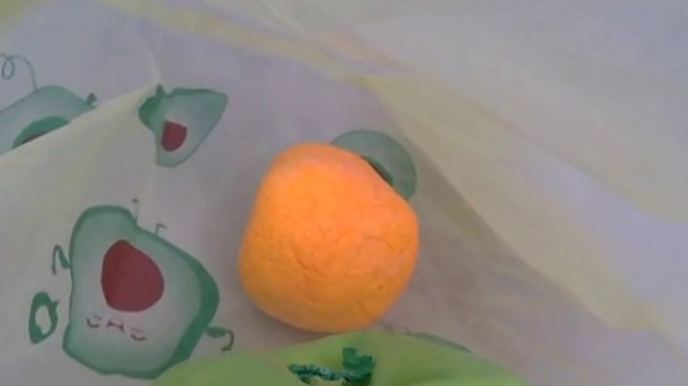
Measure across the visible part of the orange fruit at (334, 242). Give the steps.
True span ~ 5.6 cm
Opposite edges: (252, 215), (414, 269)
Apparent span = sqrt((414 - 252)**2 + (269 - 215)**2) = 171 px
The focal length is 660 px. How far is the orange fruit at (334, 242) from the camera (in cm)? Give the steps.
Distance from the camera = focal length * true span / apparent span = 660 * 5.6 / 171 = 21.6 cm
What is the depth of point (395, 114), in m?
0.325
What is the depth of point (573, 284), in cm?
27.9
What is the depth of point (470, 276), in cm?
27.3
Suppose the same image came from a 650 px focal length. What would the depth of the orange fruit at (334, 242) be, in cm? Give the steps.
Distance from the camera = focal length * true span / apparent span = 650 * 5.6 / 171 = 21.3 cm
